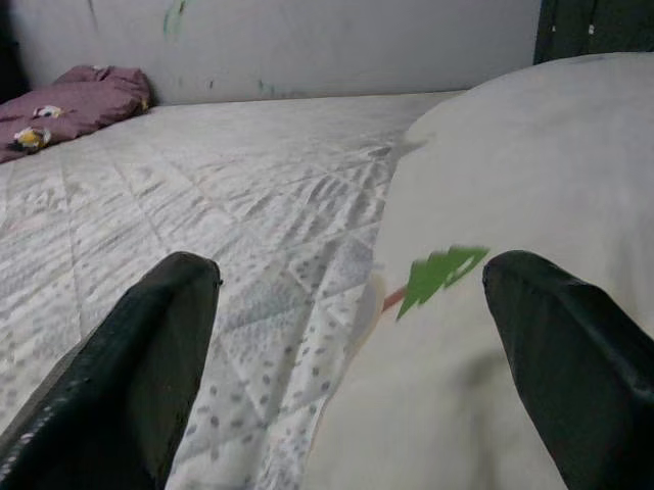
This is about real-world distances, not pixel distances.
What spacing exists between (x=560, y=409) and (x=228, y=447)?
0.739ft

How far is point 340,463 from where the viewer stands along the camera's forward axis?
0.144 m

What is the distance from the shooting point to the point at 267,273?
421mm

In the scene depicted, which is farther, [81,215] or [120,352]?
[81,215]

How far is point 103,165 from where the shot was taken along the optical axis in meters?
0.846

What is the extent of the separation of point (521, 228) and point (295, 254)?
0.967ft

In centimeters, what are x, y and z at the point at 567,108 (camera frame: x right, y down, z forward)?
(14.6, -8.1, 25.3)

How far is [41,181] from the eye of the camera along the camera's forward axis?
0.792 meters

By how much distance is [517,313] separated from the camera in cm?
8.9

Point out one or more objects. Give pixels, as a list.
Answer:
- pale wall (306, 46)

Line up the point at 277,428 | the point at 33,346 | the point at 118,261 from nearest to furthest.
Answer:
the point at 277,428
the point at 33,346
the point at 118,261

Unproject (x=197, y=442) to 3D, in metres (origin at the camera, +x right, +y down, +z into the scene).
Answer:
(-0.080, 0.124, 0.256)

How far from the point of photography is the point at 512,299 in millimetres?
91

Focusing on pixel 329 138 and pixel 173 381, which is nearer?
pixel 173 381

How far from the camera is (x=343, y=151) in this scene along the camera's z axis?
773mm

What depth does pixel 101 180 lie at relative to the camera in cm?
75.9

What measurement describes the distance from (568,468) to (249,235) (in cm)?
45.0

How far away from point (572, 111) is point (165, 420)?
0.881 feet
